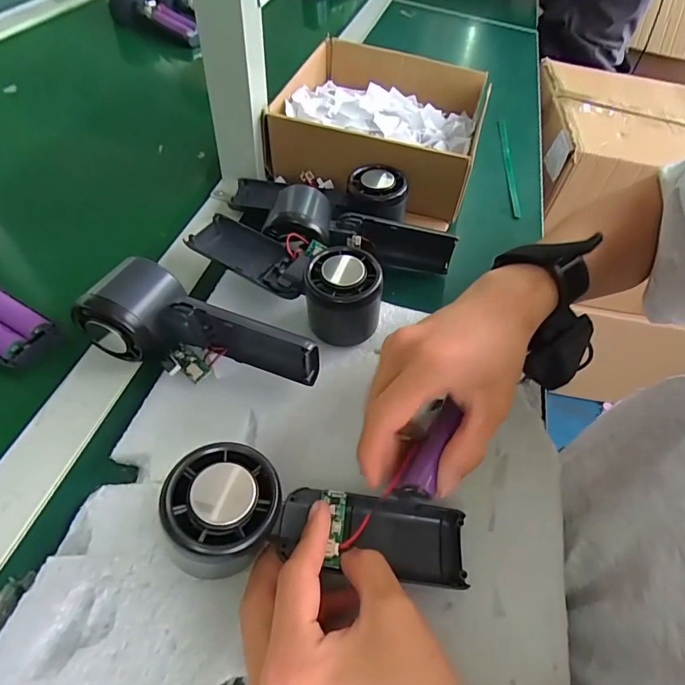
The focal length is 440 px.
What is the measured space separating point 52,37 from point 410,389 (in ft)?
2.795

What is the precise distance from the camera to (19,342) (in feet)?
1.061

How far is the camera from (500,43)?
897 millimetres

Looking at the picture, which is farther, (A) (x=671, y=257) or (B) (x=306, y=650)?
(A) (x=671, y=257)

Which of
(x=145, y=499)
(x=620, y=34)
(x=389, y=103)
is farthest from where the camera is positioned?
(x=620, y=34)

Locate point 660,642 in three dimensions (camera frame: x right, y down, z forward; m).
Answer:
(0.160, 0.150, 0.211)

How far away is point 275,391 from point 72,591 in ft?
0.497

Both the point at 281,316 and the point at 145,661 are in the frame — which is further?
the point at 281,316

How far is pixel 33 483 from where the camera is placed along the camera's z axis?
27.9cm

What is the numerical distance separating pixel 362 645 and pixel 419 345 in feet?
0.436

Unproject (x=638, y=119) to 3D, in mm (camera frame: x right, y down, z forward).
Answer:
(573, -429, 824)

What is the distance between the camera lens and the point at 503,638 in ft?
0.765

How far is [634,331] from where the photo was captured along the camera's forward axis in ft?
2.327

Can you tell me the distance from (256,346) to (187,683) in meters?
0.189

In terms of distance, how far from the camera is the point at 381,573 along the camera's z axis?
0.678ft

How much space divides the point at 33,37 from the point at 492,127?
27.97 inches

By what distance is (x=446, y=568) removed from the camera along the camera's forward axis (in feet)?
0.798

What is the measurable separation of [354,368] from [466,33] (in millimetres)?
919

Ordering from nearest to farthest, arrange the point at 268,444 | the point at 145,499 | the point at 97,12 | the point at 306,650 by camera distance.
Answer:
1. the point at 306,650
2. the point at 145,499
3. the point at 268,444
4. the point at 97,12

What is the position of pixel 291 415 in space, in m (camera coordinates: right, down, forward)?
(-0.033, 0.050, 0.304)

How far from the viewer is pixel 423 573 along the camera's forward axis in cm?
24.1

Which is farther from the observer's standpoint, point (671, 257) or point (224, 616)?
point (671, 257)

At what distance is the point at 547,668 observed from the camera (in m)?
0.223
